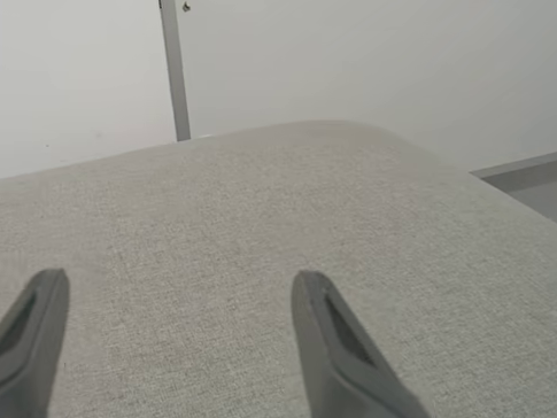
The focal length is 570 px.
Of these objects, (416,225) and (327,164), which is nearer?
(416,225)

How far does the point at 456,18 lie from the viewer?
36.20 inches

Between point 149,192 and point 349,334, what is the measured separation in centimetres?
33.8

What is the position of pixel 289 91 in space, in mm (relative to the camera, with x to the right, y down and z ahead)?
(15, -176, 857)

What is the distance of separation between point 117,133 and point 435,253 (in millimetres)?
457

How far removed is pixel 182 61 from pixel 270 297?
1.594 ft

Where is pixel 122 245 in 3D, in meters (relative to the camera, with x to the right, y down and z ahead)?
(-0.099, 0.023, 0.348)

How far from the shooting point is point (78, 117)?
65.3 centimetres

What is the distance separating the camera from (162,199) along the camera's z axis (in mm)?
404

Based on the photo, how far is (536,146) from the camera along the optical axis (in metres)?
1.124

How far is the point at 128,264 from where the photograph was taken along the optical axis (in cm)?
33.0

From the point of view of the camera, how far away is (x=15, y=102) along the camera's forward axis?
612 millimetres

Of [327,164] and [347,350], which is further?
[327,164]

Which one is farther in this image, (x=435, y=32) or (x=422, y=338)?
(x=435, y=32)

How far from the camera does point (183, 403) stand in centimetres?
24.7

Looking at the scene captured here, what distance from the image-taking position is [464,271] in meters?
0.339

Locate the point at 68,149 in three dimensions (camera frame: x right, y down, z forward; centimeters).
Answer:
(-25.8, -7.2, 66.5)

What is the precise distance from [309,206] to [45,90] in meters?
0.392

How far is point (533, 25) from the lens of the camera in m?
0.987

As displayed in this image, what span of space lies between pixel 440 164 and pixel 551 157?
78.2 centimetres

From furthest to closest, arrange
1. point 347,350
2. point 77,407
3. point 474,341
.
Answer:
point 474,341 > point 77,407 > point 347,350

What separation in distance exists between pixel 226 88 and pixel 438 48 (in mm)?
349

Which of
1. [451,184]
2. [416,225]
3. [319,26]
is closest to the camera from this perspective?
[416,225]
